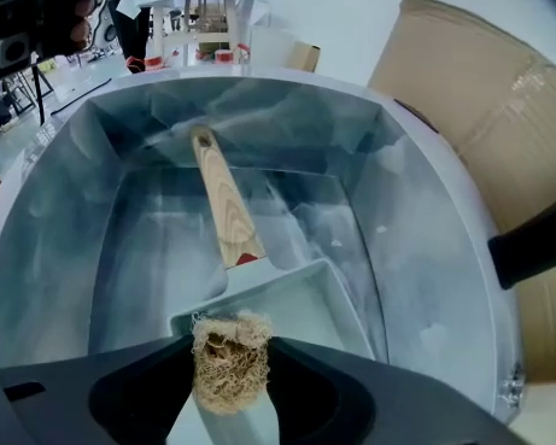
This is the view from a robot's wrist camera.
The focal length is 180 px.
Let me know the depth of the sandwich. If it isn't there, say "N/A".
N/A
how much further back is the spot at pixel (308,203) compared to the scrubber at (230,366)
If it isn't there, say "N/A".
0.193 m
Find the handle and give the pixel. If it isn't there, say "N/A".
(221,209)
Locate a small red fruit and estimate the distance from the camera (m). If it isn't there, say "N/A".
N/A
